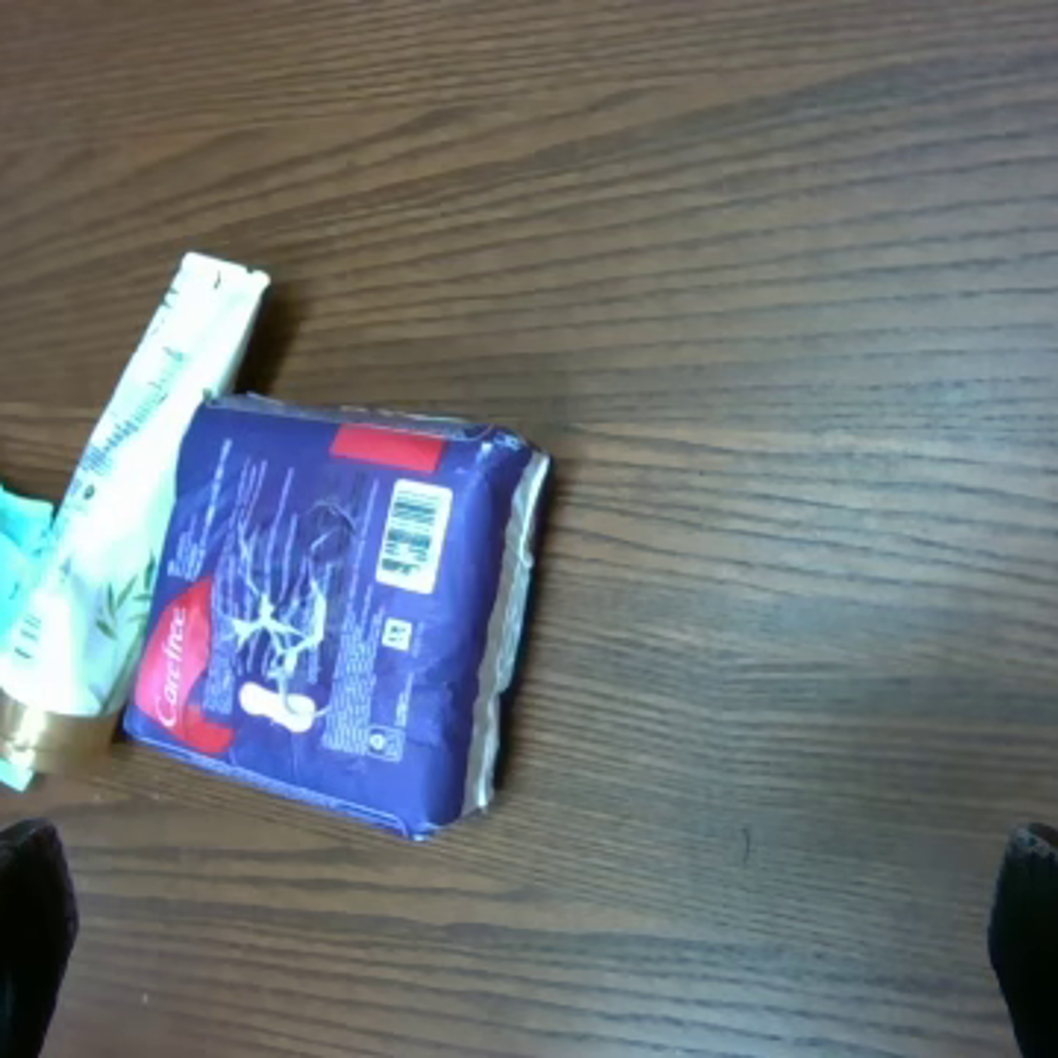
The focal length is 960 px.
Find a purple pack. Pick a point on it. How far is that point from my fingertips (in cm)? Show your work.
Where the fingertips would meet: at (523, 875), depth ≈ 9.5 cm
Purple pack: at (348, 545), depth ≈ 29.8 cm
Ahead = object depth − fingertip depth = 29.8 − 9.5 = 20.3 cm
Right of the fingertips ≈ -5.5 cm
Down from the fingertips ≈ -2.9 cm
Straight-line distance = √(ahead² + right² + down²) = √(20.3² + (-5.5)² + (-2.9)²) = 21.2 cm
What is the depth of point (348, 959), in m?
0.360
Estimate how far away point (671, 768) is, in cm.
31.8
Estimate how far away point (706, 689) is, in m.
0.315
